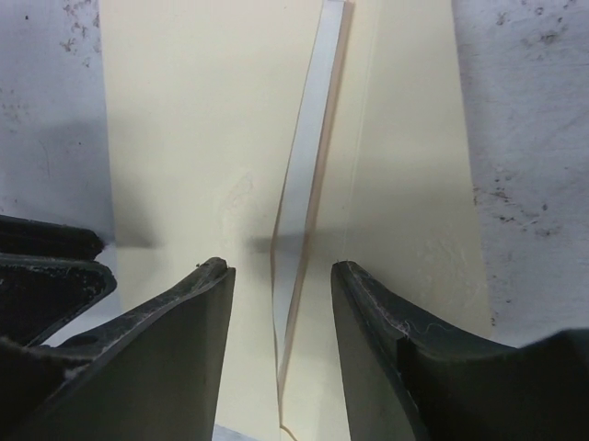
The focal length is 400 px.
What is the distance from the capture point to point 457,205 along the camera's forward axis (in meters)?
0.138

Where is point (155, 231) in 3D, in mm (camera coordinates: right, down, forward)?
(-65, 5, 185)

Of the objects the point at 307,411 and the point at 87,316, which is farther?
the point at 87,316

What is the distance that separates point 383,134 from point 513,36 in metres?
0.047

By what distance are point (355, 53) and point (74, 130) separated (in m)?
0.133

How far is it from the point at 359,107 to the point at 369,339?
82 mm

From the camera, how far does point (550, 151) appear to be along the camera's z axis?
4.88 inches

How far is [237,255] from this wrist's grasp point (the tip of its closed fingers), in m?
0.032

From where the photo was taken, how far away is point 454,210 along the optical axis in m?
0.139

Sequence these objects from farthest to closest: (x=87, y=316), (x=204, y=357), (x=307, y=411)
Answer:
(x=87, y=316) → (x=307, y=411) → (x=204, y=357)

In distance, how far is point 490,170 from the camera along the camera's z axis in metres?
0.131

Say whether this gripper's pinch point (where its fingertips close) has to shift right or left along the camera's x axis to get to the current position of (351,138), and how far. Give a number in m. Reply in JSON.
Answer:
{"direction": "right", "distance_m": 0.026}

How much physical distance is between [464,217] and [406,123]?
3.8cm

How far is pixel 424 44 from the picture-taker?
4.95 inches

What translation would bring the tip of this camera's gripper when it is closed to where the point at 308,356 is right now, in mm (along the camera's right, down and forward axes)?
(12, 43, 31)

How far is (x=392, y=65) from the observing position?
131 mm

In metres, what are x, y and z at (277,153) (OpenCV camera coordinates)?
(-0.007, -0.026, 0.153)

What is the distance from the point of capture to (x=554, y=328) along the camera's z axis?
141 millimetres

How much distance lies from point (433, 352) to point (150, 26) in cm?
15.4

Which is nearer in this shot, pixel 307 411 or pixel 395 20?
pixel 395 20

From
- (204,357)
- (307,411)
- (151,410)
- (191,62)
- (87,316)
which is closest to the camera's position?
(151,410)

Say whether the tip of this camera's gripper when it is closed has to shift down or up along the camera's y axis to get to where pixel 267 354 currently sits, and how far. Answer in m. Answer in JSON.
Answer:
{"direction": "down", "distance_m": 0.045}

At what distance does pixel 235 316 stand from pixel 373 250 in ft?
0.244

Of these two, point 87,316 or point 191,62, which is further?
point 87,316

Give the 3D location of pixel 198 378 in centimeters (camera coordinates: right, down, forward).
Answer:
(-2.4, 3.9, 9.7)

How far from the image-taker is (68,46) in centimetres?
16.9

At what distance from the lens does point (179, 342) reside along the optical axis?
81 mm
